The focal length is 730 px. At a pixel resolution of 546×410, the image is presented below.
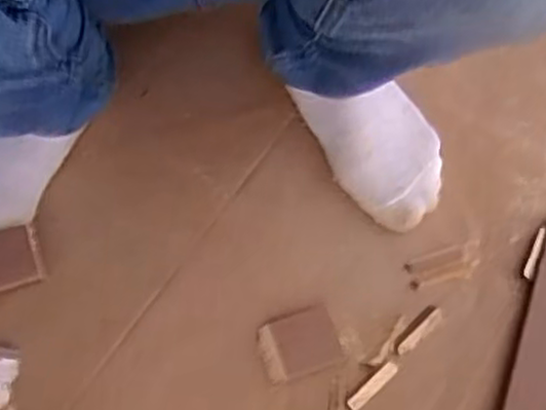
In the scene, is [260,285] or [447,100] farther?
[447,100]

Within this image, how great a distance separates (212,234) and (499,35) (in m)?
0.358

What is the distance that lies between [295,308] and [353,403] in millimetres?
89

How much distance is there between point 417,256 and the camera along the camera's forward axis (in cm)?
61.8

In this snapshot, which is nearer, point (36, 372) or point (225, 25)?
point (36, 372)

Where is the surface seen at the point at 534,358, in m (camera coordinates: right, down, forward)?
(0.203, 0.119, 0.560)

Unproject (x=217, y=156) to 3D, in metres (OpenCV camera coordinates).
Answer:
(-0.051, -0.044, 0.667)

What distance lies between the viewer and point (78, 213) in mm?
643

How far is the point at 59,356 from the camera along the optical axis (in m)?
0.587

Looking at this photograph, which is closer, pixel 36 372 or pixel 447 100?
pixel 36 372

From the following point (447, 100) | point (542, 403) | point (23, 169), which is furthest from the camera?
point (447, 100)

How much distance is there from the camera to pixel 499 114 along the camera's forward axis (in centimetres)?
68.8

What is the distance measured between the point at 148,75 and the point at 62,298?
0.226 m

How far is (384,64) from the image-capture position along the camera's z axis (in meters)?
0.449

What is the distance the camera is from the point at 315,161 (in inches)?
26.06

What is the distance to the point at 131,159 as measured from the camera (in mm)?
663

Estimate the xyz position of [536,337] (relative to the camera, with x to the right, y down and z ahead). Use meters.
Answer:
(0.207, 0.104, 0.567)

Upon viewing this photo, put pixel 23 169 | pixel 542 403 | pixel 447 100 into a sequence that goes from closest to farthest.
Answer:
pixel 542 403
pixel 23 169
pixel 447 100

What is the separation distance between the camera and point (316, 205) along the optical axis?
0.642 m

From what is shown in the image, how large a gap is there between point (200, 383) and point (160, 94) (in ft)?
0.909

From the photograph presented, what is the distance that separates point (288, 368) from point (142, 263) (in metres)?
0.155

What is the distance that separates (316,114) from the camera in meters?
0.652

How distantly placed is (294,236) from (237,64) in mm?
189
